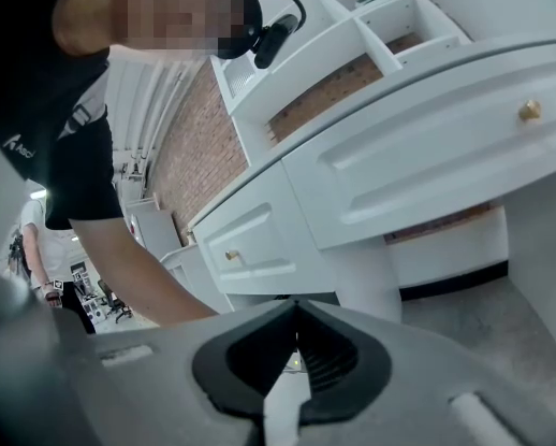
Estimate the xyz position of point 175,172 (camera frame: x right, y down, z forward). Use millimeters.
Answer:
(-1443, -685, 2044)

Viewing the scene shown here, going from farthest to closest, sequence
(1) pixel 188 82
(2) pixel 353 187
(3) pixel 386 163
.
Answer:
(1) pixel 188 82 → (2) pixel 353 187 → (3) pixel 386 163

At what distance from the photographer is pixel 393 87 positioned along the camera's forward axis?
0.111m

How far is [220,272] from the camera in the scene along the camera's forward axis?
43.3 cm

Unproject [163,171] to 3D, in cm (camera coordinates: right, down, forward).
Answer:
(-188.0, -81.4, 232.8)

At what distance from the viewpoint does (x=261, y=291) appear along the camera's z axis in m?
0.335

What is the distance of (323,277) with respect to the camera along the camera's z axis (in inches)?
9.04

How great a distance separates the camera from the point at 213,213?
14.68 inches

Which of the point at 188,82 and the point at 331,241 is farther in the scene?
the point at 188,82

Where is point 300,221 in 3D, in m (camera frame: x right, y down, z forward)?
(0.031, -0.001, 0.230)

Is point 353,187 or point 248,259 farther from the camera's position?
point 248,259

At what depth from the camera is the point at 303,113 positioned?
0.835 meters

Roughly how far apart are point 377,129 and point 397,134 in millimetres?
23

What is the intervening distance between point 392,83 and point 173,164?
2.600m

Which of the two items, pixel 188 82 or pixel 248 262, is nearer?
pixel 248 262

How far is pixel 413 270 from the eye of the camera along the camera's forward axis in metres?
0.602

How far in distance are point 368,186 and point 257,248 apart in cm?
22.3

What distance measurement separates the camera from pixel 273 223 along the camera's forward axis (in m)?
0.264

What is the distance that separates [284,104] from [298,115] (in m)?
0.105

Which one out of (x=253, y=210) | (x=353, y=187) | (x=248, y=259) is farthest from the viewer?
(x=248, y=259)

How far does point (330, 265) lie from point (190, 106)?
86.78 inches

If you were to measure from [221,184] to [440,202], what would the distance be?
1.560 m

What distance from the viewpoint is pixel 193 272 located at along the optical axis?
0.942m
